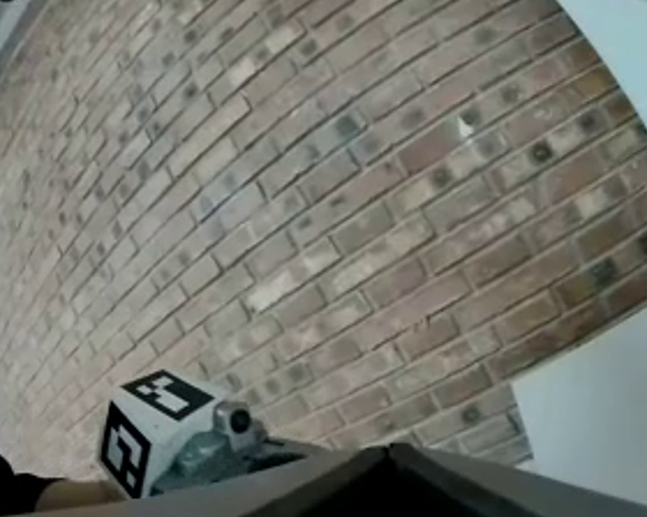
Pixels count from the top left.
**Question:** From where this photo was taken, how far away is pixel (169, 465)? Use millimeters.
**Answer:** About 198 mm from the camera.

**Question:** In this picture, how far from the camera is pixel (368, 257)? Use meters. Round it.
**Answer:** Around 0.63 m.

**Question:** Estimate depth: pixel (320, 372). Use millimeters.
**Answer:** 695 mm, roughly.

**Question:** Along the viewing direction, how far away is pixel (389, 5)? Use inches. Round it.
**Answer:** Looks like 23 in.

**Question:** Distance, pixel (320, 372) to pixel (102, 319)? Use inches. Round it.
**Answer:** Approximately 26 in.

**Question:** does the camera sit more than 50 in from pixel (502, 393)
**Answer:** No

